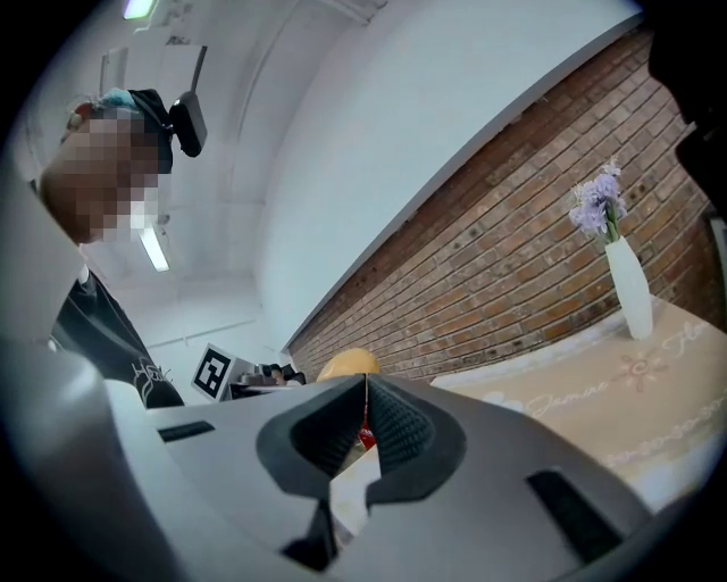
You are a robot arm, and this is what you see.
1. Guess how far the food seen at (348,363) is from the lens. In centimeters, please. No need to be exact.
19 cm
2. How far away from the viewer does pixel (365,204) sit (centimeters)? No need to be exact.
79 cm
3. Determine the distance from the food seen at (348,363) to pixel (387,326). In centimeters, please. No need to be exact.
85 cm
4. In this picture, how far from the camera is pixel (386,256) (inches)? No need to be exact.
37 in
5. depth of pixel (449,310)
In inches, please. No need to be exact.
29 in
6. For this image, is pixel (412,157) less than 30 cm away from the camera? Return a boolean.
false
